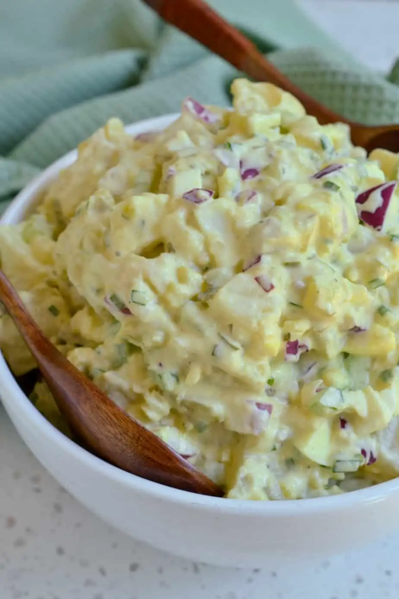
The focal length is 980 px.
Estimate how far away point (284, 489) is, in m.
0.331
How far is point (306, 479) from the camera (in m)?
0.336
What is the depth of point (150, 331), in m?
0.340
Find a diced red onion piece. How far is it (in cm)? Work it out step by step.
Location: (200, 111)
Edges: (183, 101), (217, 121)
Apparent size = √((217 − 183)² + (121 − 101)²) = 39 px
True size ≈ 1.6 cm
Distance = focal length × true size ÷ apparent size = 980 × 1.6 ÷ 39 = 40.2 cm
